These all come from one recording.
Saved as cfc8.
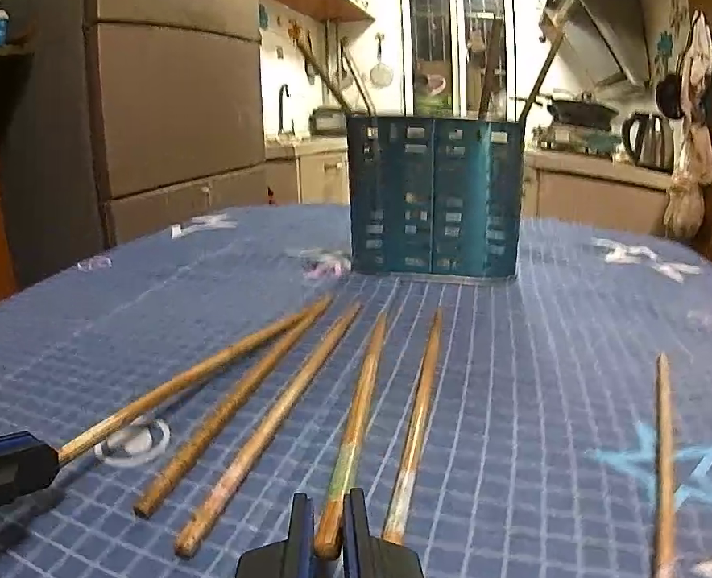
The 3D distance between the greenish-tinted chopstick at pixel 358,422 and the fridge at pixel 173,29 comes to 0.987 m.
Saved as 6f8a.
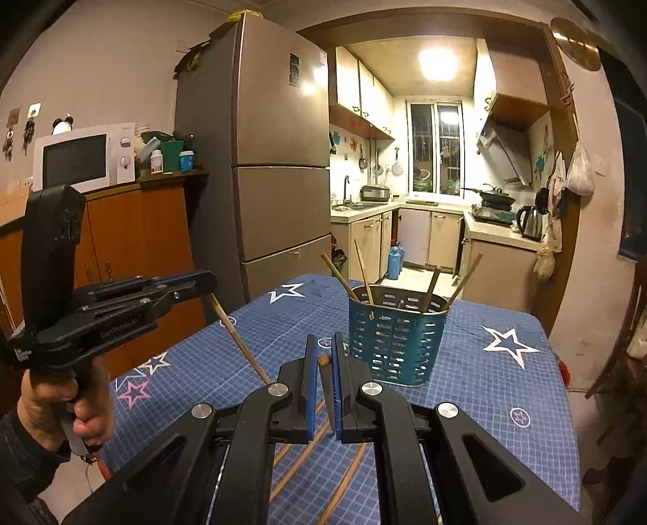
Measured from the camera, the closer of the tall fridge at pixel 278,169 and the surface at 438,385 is the surface at 438,385.
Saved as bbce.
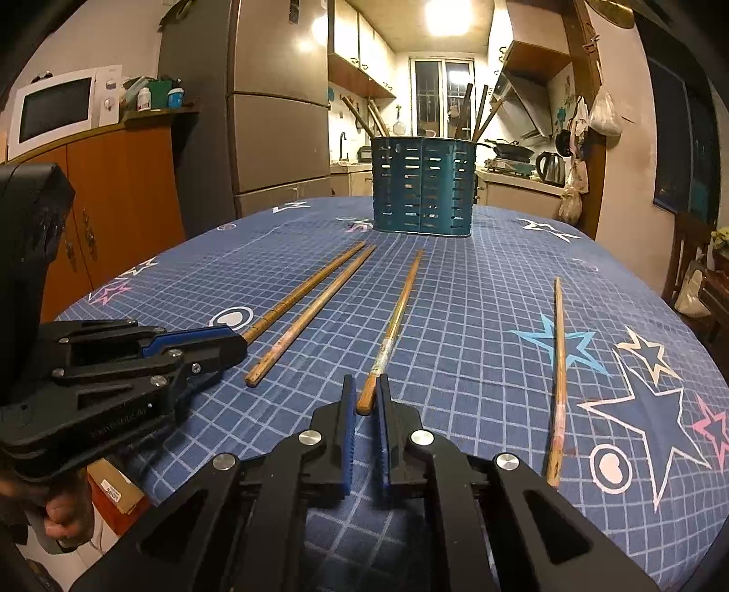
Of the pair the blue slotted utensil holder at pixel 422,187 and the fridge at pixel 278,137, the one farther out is the fridge.
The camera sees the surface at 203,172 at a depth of 0.787 m.
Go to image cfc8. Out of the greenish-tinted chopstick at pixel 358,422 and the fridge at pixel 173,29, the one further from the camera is the fridge.
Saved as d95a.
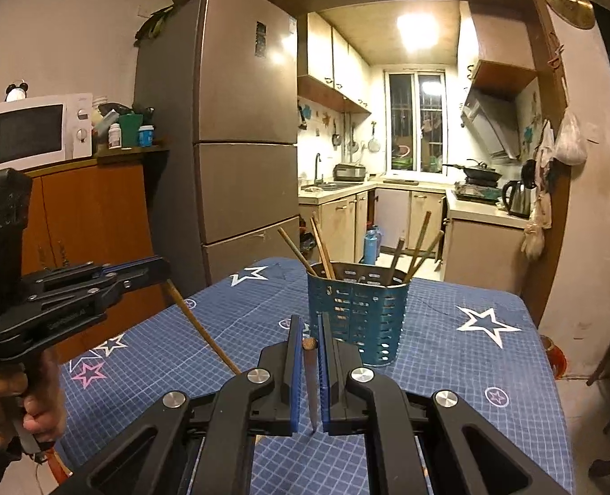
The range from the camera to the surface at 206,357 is 0.410 m.
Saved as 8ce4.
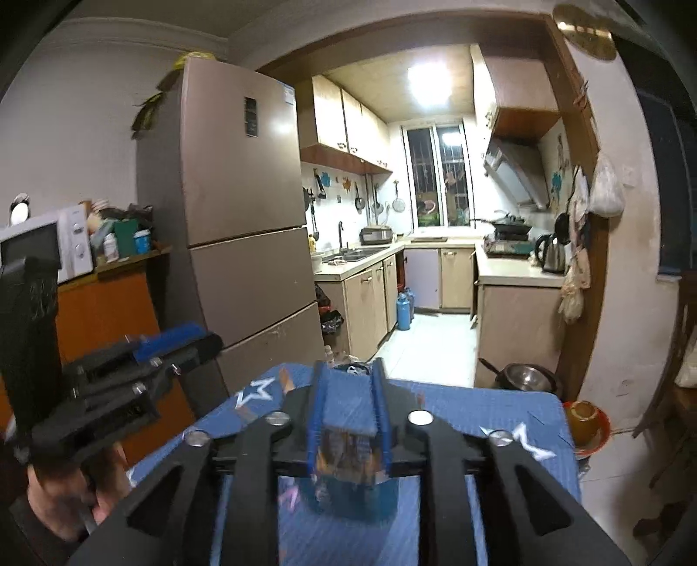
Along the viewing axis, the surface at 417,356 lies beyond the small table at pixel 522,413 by 1.681 m.
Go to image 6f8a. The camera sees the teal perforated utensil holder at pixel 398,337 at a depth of 0.336 m.
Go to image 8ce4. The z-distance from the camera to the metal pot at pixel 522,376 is 1.150 m.
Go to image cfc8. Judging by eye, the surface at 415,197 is 0.398 m from the camera.
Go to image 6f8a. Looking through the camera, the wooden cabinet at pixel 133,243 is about 0.688 m away.
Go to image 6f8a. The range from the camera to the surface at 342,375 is 0.089 m.
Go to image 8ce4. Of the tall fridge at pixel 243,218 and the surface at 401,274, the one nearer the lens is the tall fridge at pixel 243,218.
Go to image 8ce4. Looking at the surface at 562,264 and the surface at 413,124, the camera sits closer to the surface at 562,264.
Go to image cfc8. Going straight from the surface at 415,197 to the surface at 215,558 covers 0.320 m.
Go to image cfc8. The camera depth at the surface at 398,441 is 0.201 m.
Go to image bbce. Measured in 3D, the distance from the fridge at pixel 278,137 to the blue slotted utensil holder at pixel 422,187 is 0.761 m.
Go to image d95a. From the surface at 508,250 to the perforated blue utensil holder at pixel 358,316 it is 1.337 m.
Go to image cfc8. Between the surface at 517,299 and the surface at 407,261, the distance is 0.098 m.
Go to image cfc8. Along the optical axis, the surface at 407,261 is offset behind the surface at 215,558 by 0.279 m.
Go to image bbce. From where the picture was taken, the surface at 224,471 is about 0.060 m away.
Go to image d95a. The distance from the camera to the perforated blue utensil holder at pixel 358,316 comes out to 0.374 m.
